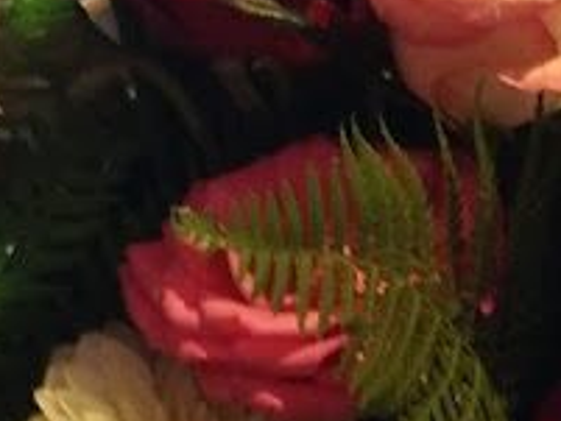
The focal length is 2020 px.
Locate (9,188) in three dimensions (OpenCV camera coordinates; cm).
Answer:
(-7, -1, 56)

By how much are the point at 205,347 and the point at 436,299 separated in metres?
0.06

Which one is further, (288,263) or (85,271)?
(85,271)

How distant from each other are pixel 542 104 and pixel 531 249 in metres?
0.05

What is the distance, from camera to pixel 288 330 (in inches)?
19.2

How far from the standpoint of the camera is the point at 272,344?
0.49 metres

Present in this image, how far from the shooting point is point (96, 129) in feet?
1.85

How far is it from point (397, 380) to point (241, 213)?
0.18 ft

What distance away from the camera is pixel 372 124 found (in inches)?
21.9

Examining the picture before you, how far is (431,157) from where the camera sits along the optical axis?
1.74ft

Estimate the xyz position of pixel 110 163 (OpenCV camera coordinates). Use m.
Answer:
(-0.05, -0.01, 0.57)

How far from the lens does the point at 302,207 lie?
50cm

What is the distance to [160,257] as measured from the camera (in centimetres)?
52

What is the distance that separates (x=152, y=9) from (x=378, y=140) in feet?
0.24

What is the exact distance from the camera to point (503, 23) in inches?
19.2

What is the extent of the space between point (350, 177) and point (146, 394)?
0.08 m

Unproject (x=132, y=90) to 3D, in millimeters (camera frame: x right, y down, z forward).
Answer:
(-41, -33, 569)

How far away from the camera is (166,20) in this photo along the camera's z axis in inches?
20.7

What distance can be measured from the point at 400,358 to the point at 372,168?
0.05m
